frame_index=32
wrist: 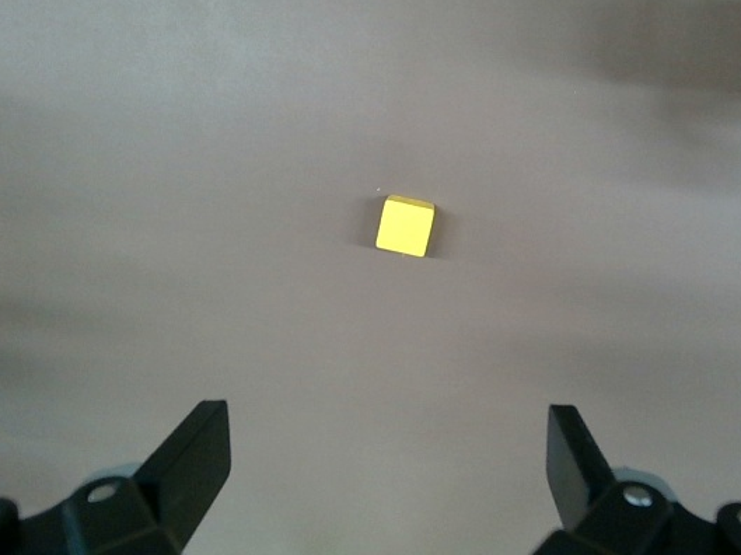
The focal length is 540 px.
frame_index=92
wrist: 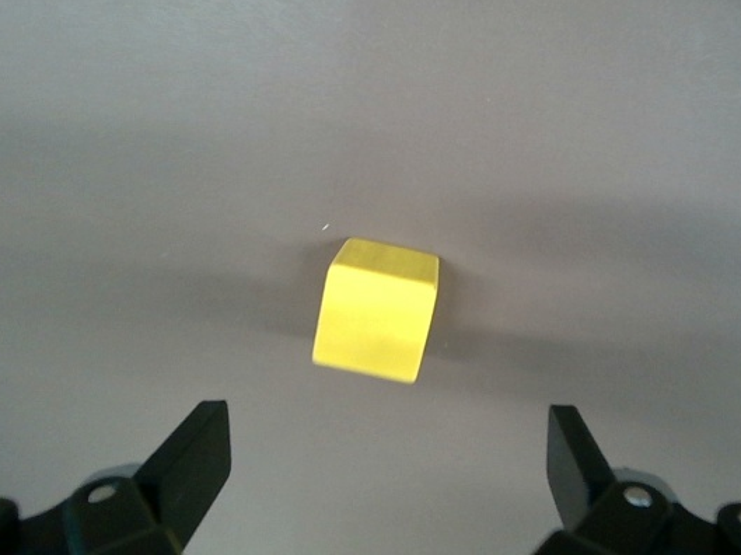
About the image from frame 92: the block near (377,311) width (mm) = 50
